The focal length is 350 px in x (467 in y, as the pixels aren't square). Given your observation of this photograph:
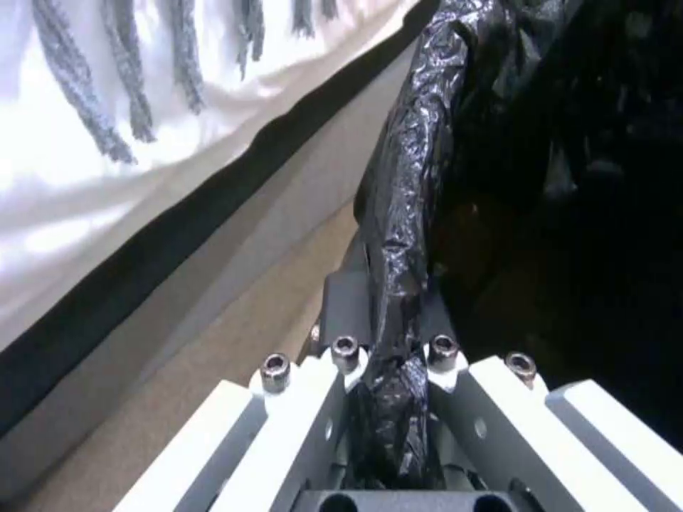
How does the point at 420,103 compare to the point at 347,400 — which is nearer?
the point at 347,400

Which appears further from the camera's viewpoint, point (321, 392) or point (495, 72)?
point (495, 72)

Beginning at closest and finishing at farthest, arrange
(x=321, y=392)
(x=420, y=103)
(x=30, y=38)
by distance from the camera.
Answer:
(x=321, y=392) → (x=420, y=103) → (x=30, y=38)

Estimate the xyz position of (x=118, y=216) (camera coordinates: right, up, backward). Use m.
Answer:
(-0.167, 0.024, -0.258)

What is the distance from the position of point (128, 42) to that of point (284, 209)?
14.58 inches

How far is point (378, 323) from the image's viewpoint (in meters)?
0.10

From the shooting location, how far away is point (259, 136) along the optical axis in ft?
1.35

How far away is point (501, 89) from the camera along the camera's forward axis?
0.494 ft

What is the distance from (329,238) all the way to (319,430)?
610mm

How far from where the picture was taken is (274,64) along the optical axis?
1.076ft

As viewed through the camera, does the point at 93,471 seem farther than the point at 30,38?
Yes

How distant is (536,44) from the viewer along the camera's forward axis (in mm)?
149

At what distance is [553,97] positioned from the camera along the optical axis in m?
0.17

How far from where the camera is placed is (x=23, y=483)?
410 millimetres

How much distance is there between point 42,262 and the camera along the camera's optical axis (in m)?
0.22

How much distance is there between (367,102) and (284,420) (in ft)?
2.12

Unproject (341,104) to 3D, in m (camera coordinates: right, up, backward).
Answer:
(-0.002, 0.192, -0.575)

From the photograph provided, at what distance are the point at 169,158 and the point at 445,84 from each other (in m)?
0.23

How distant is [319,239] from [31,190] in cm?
50.1

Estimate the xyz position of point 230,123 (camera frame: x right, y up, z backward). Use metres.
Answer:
(-0.103, 0.094, -0.319)

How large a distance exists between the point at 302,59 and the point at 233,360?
342mm

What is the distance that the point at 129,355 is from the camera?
1.505 feet

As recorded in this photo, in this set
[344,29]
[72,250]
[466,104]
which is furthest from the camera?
[344,29]
